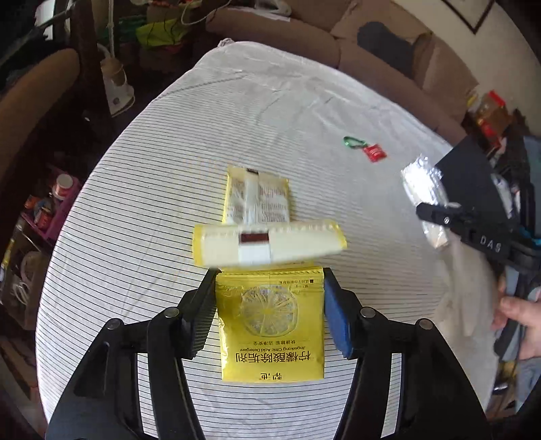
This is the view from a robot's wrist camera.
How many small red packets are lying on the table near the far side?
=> One.
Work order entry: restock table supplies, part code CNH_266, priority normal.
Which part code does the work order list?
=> CNH_266
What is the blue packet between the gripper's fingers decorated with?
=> The packet is yellow, with a citrus slice on it.
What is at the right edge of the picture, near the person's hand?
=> It is another black gripper, holding a shiny clear or silvery packet.
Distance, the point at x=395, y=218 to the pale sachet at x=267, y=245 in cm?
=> 19.7 cm
